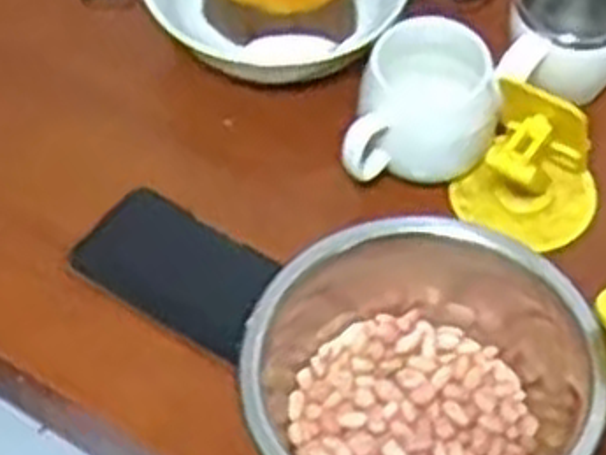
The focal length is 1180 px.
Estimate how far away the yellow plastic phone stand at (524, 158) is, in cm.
76.4
